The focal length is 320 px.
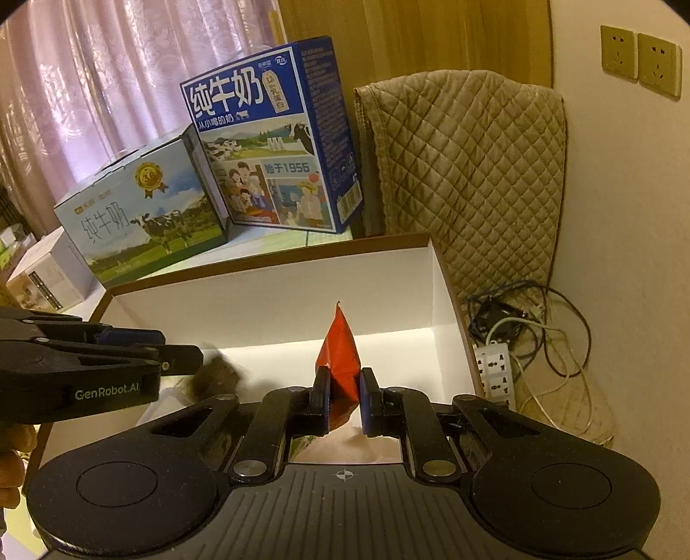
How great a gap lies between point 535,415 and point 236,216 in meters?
0.68

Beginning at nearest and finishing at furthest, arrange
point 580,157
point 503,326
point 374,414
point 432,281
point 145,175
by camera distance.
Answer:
point 374,414
point 432,281
point 145,175
point 580,157
point 503,326

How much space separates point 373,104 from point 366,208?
18.3cm

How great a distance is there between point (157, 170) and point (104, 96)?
1159 mm

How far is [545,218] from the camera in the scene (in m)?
0.58

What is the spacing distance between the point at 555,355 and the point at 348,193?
22.04 inches

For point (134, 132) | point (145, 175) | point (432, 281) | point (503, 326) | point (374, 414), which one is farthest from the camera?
point (134, 132)

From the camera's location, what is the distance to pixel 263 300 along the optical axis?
0.971 ft

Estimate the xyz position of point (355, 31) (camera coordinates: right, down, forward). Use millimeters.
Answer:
(16, -424, 381)

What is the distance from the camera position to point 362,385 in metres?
0.12

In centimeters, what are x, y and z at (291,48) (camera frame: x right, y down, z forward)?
(-6.1, -28.5, 28.2)

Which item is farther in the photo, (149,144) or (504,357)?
(504,357)

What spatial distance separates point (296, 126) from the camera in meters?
0.36

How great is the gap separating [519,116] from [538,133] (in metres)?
0.05

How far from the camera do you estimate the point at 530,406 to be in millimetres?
542

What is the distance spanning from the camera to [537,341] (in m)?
0.63

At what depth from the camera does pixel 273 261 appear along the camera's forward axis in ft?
0.87

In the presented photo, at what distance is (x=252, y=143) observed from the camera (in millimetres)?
406

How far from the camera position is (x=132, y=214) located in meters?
0.43

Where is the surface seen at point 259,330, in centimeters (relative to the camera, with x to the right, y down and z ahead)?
(-8.9, 3.4, 32.8)

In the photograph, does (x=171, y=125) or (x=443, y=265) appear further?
(x=171, y=125)

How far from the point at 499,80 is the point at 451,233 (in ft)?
1.02

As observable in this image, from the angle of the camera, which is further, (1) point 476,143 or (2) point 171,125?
(2) point 171,125
